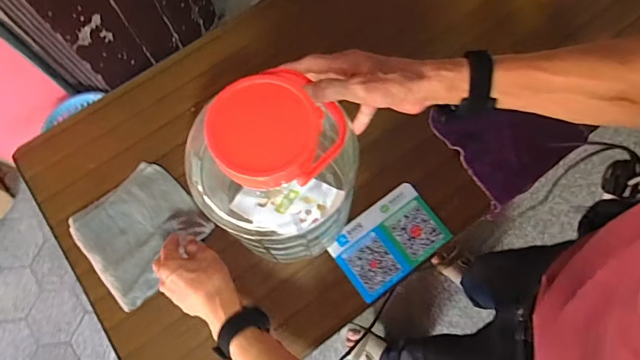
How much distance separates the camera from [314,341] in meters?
0.661

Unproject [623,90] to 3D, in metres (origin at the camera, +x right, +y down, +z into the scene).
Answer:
(0.275, -0.081, 0.380)

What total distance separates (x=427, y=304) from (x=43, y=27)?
4.341 feet

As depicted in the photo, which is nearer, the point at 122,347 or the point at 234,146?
the point at 234,146

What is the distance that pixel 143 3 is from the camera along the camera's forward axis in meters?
1.247

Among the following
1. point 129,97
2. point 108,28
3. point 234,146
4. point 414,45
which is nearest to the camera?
point 234,146

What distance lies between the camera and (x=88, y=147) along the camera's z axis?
74.8 cm

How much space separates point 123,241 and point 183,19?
101.1 cm

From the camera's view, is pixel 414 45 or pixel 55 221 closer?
pixel 55 221

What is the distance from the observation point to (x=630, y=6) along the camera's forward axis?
0.804m

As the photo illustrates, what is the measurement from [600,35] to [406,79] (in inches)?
25.64

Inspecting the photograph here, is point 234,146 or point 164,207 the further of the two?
point 164,207

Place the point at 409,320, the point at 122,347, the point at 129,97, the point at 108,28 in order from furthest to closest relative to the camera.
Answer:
1. the point at 409,320
2. the point at 108,28
3. the point at 129,97
4. the point at 122,347

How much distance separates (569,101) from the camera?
405mm

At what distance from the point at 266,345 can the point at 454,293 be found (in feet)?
3.510

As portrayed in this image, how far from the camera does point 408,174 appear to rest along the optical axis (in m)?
0.742

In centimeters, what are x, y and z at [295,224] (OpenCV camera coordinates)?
(-3.8, 7.0, 65.7)

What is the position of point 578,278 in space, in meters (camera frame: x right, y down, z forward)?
(0.245, 0.094, 0.398)

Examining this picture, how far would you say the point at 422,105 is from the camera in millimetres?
442

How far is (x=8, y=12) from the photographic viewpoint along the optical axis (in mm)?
993

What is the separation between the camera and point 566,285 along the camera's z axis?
414 mm

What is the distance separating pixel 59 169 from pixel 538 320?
0.763m

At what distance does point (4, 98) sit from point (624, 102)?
142.6 centimetres
